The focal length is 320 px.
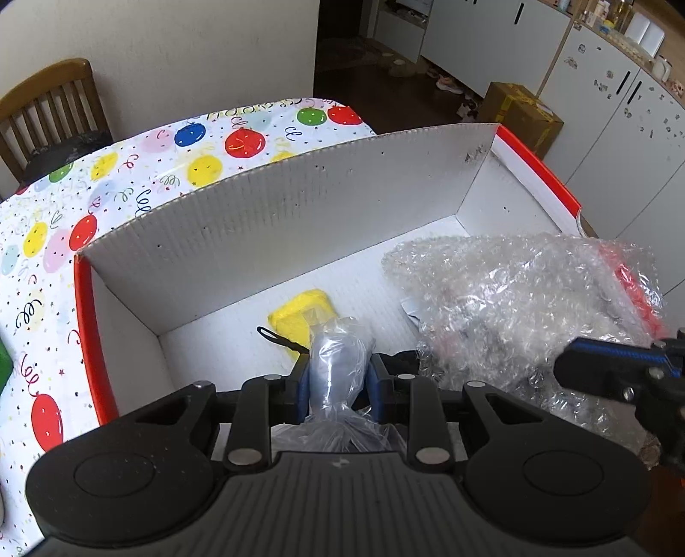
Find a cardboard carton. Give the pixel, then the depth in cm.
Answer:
[518, 116], 121.5 cm

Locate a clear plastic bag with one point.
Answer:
(336, 386)

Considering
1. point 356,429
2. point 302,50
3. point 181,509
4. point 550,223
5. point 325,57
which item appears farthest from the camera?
point 325,57

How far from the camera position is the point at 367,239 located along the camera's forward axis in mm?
246

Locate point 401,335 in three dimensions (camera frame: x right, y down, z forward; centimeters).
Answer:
(4.4, 3.6, 22.6)

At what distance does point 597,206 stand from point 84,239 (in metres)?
1.910

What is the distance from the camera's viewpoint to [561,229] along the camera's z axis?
18.1 cm

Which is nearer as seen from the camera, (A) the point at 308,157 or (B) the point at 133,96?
(A) the point at 308,157

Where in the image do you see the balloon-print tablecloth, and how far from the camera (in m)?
(128, 172), 0.278 m

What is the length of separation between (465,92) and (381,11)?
109.5 cm

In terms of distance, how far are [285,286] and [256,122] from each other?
0.221 metres

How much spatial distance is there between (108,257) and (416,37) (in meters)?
2.596

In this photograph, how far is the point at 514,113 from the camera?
1.226 m

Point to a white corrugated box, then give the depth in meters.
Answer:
(278, 206), 0.170 meters

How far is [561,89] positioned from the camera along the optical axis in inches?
44.00

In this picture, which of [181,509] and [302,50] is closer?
[181,509]

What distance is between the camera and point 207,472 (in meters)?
0.051

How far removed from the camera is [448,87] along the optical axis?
6.207ft

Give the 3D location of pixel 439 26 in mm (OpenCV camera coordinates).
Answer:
(682, -1770, 1583)

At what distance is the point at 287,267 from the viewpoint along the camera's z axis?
0.729 ft

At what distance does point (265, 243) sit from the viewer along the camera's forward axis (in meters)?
0.189

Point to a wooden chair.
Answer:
(51, 112)
